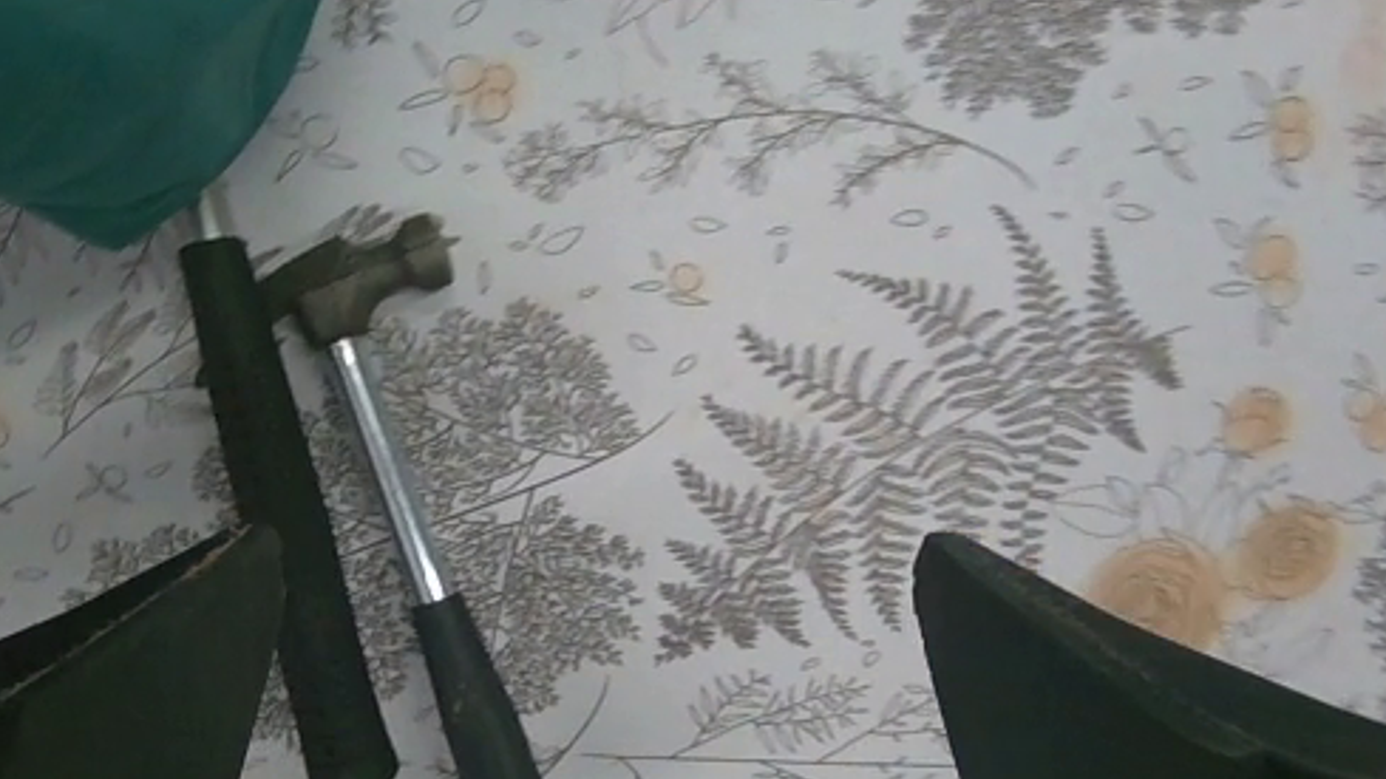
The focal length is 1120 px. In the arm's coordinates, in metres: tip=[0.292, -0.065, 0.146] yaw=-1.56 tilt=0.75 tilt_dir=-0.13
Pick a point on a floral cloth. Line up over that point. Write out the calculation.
Floral cloth: pixel (999, 134)
Where the gripper would land: (538, 423)
Offset right in the image ≈ 0.116 m
Offset up in the image ≈ 0.072 m
Image right, in the arm's axes = (cos(yaw), sin(yaw)) = (cos(-1.56), sin(-1.56)) = (0.011, -1.000)
Image up, in the arm's axes = (-sin(yaw), cos(yaw)) = (1.000, 0.011)
Move = offset right × image right + offset up × image up = 0.116 × (0.011, -1.000) + 0.072 × (1.000, 0.011) = (0.073, -0.115) m
Goal = tip + move = (0.292, -0.065) + (0.073, -0.115) = (0.365, -0.180) m
Length of the move = √(0.073² + (-0.115)²) = 0.136 m
Lined up already (within 0.02 m)? 0.136 ≥ 0.02, so no
